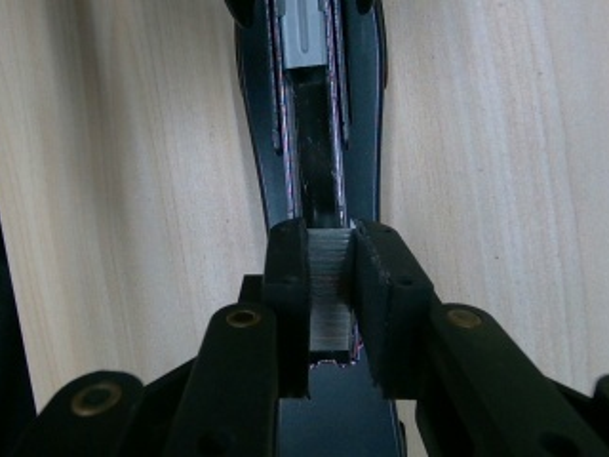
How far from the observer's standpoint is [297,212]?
0.326 feet

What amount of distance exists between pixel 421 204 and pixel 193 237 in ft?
0.297

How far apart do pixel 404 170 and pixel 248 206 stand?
6.2 cm

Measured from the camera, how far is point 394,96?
0.156 meters

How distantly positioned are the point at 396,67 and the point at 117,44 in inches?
4.37

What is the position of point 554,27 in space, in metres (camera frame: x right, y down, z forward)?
(0.090, -0.072, 0.150)

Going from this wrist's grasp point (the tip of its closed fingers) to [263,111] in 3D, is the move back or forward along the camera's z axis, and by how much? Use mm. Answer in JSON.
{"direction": "forward", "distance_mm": 33}

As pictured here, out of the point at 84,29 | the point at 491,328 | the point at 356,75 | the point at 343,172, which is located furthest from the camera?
the point at 84,29

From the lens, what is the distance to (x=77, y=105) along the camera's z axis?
166mm

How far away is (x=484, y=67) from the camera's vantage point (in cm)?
15.3

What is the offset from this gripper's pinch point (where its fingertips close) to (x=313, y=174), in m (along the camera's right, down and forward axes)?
(-0.004, -0.019, -0.016)

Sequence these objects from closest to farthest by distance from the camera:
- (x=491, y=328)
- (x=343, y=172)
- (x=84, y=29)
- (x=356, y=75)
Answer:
(x=491, y=328)
(x=343, y=172)
(x=356, y=75)
(x=84, y=29)

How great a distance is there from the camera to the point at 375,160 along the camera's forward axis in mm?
142

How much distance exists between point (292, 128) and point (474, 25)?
0.325 feet

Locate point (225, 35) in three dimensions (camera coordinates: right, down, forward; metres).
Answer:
(-0.031, -0.075, 0.160)

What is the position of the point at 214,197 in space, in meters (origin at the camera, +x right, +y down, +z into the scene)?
(-0.036, -0.013, 0.165)

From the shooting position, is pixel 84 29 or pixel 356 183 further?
pixel 84 29

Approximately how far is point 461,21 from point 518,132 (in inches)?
1.80

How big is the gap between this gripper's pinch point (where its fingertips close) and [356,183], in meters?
0.037

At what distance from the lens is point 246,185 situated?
0.163m

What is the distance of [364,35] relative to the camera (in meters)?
0.138

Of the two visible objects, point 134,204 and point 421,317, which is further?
point 134,204

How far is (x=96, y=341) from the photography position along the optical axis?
6.82 inches

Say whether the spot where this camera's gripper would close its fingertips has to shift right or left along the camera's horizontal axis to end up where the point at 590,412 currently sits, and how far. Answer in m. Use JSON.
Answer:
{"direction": "right", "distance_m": 0.034}

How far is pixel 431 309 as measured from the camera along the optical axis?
0.244 ft

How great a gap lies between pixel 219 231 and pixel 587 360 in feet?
0.489

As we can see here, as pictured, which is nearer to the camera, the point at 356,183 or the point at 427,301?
the point at 427,301
